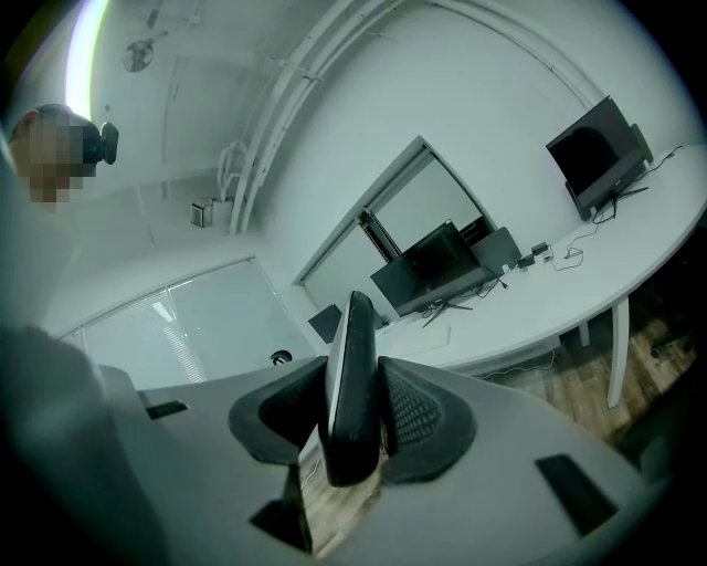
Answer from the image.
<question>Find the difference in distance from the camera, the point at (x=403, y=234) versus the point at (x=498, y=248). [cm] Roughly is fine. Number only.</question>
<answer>59</answer>
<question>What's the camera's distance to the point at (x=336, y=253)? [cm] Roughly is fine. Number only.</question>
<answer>180</answer>
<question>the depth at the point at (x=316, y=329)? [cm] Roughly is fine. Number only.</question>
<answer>192</answer>
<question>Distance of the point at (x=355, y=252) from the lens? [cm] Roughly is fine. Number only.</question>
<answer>165</answer>
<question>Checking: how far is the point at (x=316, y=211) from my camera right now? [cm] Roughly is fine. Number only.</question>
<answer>158</answer>
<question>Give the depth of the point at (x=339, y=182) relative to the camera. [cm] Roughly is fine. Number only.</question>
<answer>132</answer>
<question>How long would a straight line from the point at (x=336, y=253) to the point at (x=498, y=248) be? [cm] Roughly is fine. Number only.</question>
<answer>145</answer>
